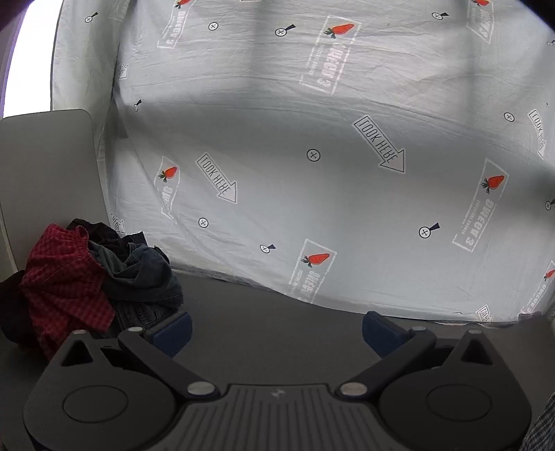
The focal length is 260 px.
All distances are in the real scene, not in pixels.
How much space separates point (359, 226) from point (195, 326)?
0.450 m

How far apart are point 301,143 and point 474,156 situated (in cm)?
40.1

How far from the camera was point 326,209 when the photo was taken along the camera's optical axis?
576mm

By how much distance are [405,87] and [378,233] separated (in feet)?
1.138

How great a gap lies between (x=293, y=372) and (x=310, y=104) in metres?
0.572

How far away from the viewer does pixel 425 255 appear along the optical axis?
54.0cm

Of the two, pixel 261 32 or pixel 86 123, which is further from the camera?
pixel 86 123

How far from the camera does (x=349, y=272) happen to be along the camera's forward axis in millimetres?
621

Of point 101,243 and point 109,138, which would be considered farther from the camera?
point 109,138

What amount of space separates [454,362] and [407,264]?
563mm

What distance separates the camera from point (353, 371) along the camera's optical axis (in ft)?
1.596

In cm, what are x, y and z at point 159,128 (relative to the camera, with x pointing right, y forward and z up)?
(-34.1, 63.5, 35.1)

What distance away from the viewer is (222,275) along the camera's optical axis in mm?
776

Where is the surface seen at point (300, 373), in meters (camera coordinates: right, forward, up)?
(0.049, 0.482, -0.250)

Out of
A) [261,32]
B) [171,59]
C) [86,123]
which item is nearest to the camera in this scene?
[261,32]

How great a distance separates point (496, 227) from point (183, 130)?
0.843 meters

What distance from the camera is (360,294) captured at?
0.638 meters

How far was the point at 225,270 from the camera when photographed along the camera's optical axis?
0.764 meters

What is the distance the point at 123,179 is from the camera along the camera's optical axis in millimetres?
748

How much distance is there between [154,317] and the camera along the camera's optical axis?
548 mm

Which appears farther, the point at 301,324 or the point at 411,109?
the point at 301,324

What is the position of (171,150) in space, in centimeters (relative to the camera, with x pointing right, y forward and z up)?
(-29.4, 64.8, 27.8)

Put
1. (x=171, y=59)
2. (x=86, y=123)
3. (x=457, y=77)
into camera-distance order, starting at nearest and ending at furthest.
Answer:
(x=457, y=77) < (x=171, y=59) < (x=86, y=123)
